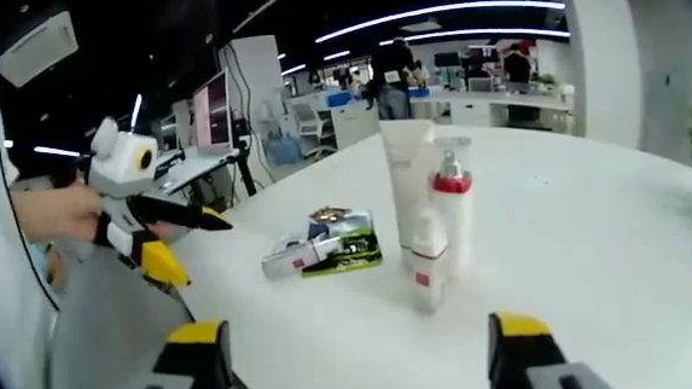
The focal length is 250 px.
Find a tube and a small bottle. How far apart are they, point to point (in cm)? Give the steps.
Tube: at (407, 139), depth ≈ 24.9 cm
Small bottle: at (429, 236), depth ≈ 21.1 cm
Offset in the image plane ≈ 9.5 cm
Depth offset = 24.9 - 21.1 = 3.8 cm
Distance = √(offset in the image plane² + depth offset²) = √(9.5² + 3.8²) = 10.2 cm
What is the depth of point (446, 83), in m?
4.811
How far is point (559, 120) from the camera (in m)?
2.204
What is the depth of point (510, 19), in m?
3.490
